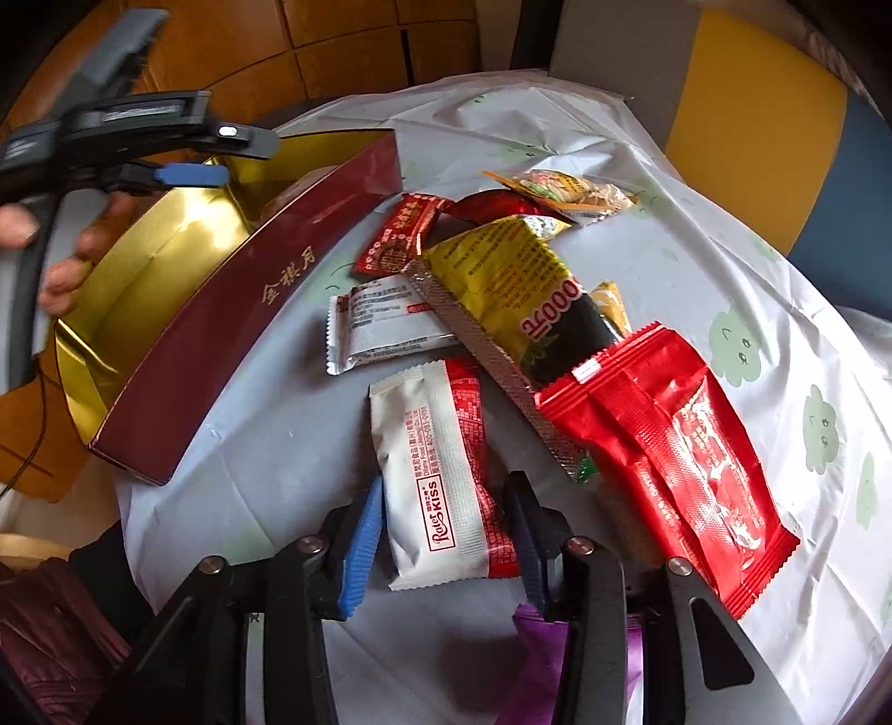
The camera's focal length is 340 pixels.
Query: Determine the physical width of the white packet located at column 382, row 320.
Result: 4.9 centimetres
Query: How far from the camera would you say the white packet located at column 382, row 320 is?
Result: 14.8 centimetres
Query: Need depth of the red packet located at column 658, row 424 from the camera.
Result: 9.1 centimetres
